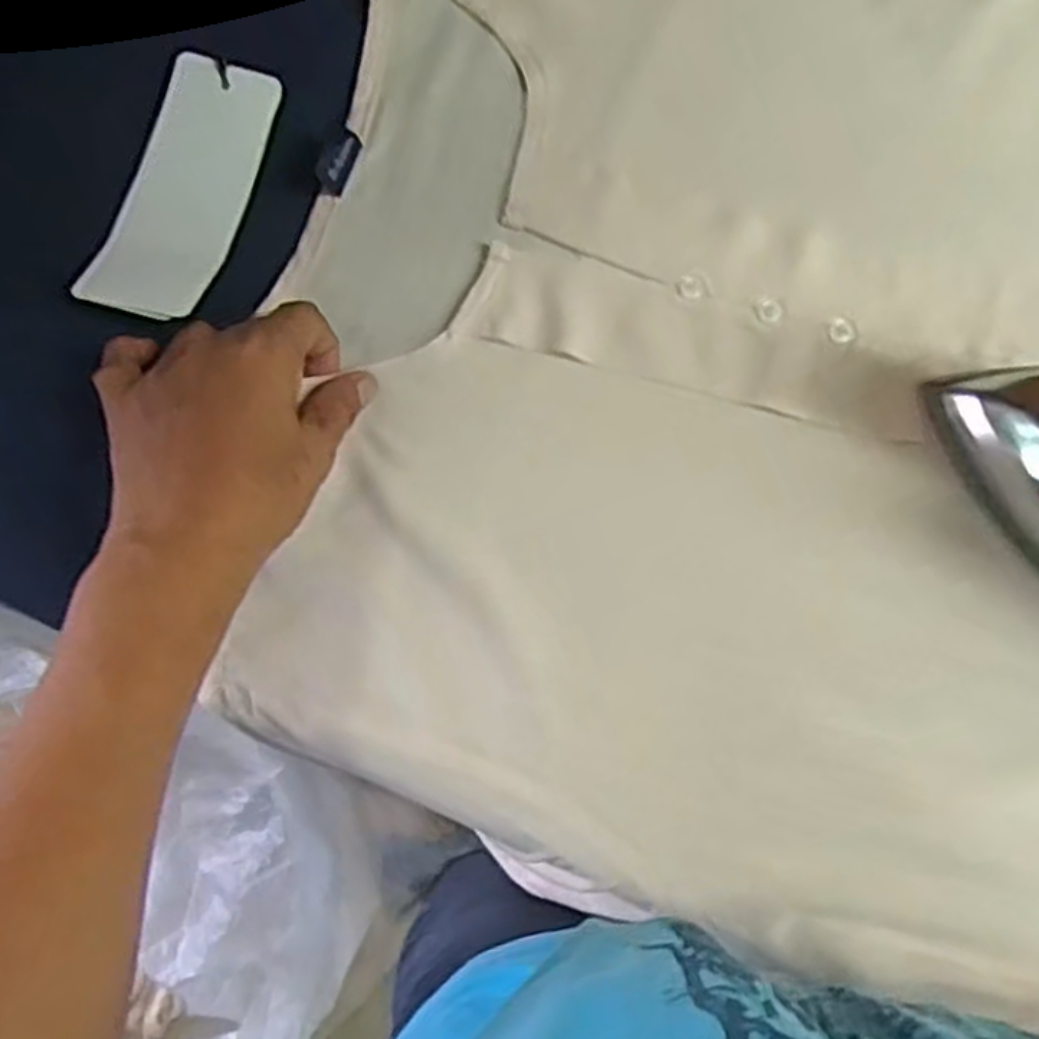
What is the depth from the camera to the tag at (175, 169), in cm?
40.9
